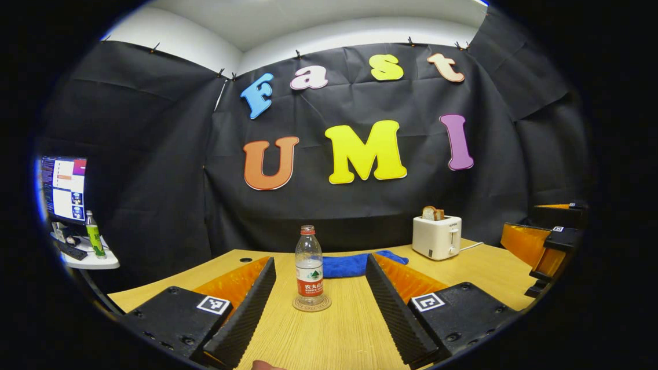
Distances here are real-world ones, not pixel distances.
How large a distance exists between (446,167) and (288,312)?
848 millimetres

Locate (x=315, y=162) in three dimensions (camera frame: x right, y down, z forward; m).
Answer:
(-0.057, -0.110, 0.809)

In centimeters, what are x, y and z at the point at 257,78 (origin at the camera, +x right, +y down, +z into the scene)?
(-49.1, -84.5, 101.9)

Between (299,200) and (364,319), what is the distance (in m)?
0.602

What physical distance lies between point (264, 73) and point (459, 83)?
1.263 meters

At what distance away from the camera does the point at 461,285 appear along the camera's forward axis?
0.066m

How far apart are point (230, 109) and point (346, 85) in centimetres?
74.3

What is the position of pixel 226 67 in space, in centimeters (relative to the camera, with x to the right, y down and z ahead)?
(-89.8, -118.5, 112.7)

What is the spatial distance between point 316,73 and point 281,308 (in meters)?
1.222

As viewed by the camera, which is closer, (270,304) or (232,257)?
(270,304)

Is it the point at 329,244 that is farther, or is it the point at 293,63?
the point at 293,63

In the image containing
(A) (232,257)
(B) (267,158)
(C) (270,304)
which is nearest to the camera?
(C) (270,304)

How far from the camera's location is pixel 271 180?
0.823 m

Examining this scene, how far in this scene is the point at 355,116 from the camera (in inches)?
31.93

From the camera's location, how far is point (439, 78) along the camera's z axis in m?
0.741

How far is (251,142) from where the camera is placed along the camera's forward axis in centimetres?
89.7

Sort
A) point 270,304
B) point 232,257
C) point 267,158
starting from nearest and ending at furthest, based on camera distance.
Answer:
point 270,304 < point 232,257 < point 267,158

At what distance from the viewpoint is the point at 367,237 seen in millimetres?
747

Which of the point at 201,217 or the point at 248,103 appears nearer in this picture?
the point at 201,217

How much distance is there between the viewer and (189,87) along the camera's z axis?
0.752 metres

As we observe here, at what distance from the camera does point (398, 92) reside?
2.595 ft

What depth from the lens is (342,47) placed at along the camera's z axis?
894 mm

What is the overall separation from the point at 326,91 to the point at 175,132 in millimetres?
853
